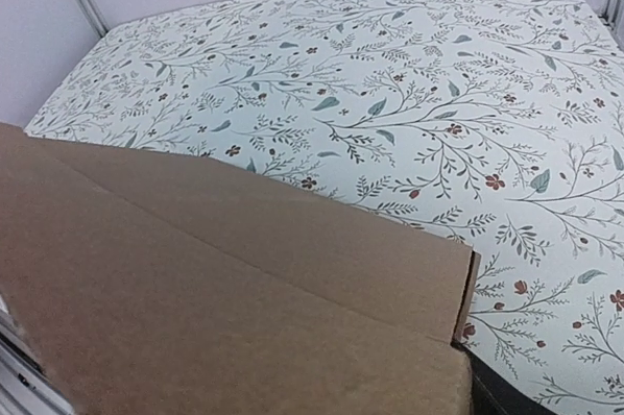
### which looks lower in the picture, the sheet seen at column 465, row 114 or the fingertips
the fingertips

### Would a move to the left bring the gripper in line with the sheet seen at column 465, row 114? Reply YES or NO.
NO

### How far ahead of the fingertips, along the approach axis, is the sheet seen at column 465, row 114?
29cm

